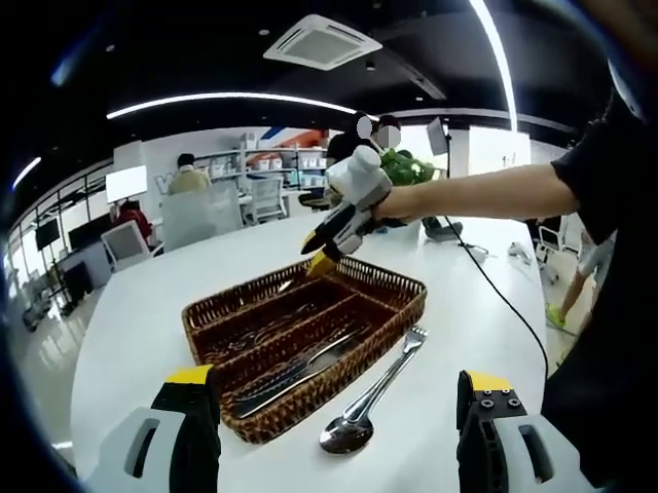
Q: Find the depth of the spot at pixel (176, 257). Use a full sentence.
A: From where the picture was taken, the spot at pixel (176, 257) is about 66.5 cm away.
Q: Please compute the straight-line distance between the spot at pixel (494, 153) and the spot at pixel (280, 302). Use a full sentence.
A: From the spot at pixel (494, 153) to the spot at pixel (280, 302) it is 531.4 cm.
Q: From the viewpoint of this shot, is the spot at pixel (447, 119) under 300 cm away?
A: no
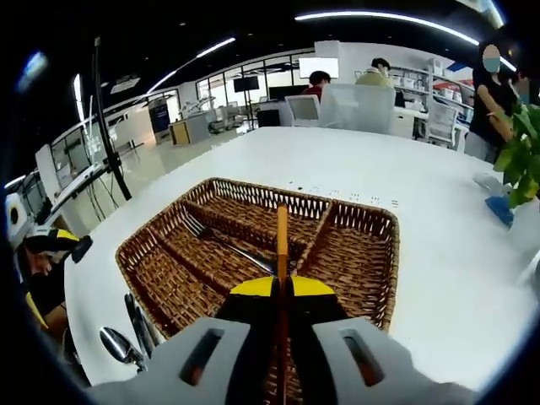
Q: Find the depth of the spot at pixel (194, 111). Use a full sentence.
A: From where the picture was taken, the spot at pixel (194, 111) is about 461.8 cm away.
Q: Please compute the straight-line distance between the spot at pixel (255, 99) and the spot at pixel (143, 256). Use a full sentence.
A: From the spot at pixel (255, 99) to the spot at pixel (143, 256) it is 552.2 cm.
Q: From the viewpoint of this shot, is the spot at pixel (169, 195) under 30 cm away?
A: no
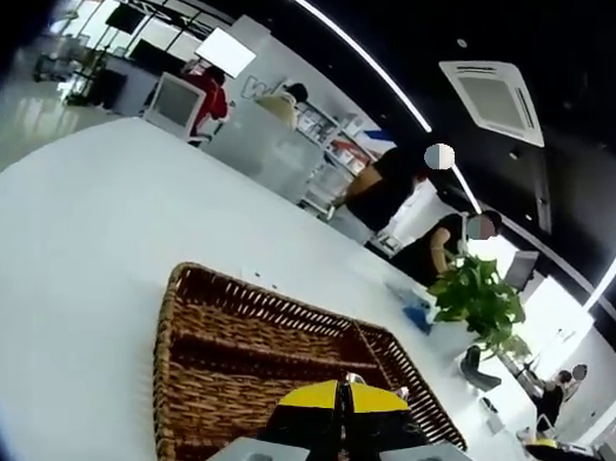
Q: Find the depth of the spot at pixel (529, 268). Use a full sentence.
A: From where the picture was taken, the spot at pixel (529, 268) is about 133.1 cm away.
Q: Please compute the straight-line distance between the spot at pixel (527, 221) and the spot at pixel (402, 79). Use a full sentence.
A: From the spot at pixel (527, 221) to the spot at pixel (402, 79) it is 343.5 cm.
Q: From the viewpoint of this shot, is the spot at pixel (439, 439) under 10 cm away?
A: no
